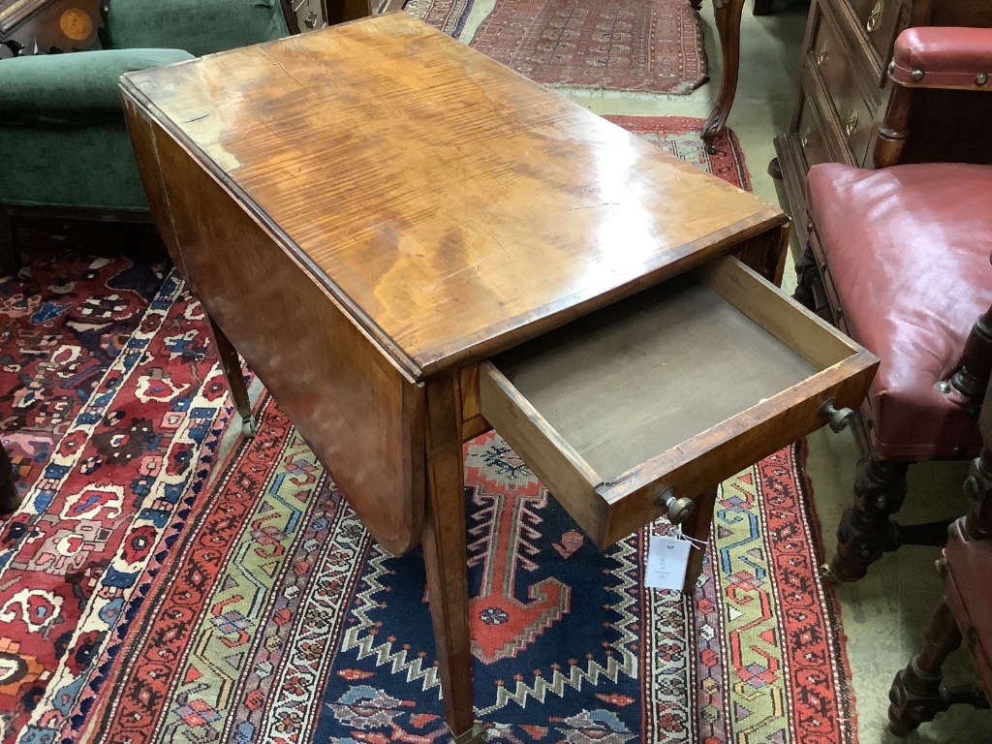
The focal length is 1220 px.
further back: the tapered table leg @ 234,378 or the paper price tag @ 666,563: tapered table leg
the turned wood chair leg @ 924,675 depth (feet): 6
